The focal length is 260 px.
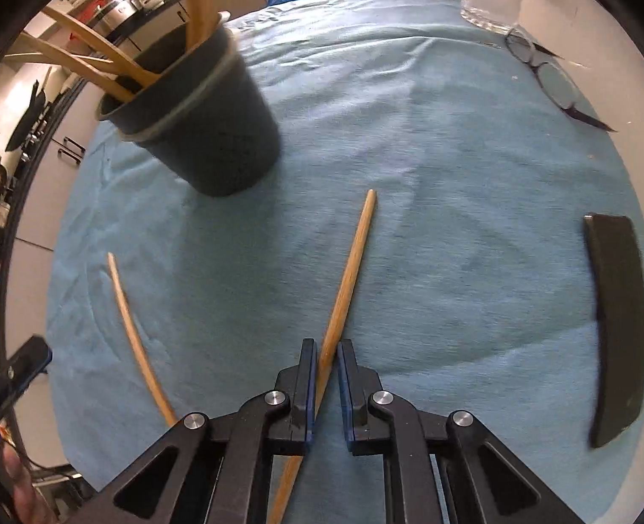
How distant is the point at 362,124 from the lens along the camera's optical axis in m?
0.16

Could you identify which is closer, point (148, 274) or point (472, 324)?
point (472, 324)

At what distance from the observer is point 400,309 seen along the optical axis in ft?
0.41

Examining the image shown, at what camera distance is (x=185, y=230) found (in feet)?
0.54

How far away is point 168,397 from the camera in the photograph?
0.452 ft

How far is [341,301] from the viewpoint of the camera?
0.419 ft

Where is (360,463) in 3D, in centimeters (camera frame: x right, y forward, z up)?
(2.0, 10.6, -10.5)

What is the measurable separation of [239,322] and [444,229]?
0.408 ft

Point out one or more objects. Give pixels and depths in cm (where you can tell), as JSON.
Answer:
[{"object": "flat black rectangular slab", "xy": [619, 321]}, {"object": "dark grey cylindrical holder", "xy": [210, 126], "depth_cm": 10.5}]

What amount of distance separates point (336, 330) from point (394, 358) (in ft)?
0.11

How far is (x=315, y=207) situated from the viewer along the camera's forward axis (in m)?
0.15

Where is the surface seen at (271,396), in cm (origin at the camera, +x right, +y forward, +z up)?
(-1.6, 7.5, -4.3)

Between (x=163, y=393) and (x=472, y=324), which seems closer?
(x=472, y=324)

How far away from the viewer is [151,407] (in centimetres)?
13.8

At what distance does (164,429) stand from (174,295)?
99 mm

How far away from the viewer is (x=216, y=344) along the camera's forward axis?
14.0cm

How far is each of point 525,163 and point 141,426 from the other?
0.34 m

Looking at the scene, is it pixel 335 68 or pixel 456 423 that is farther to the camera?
pixel 335 68
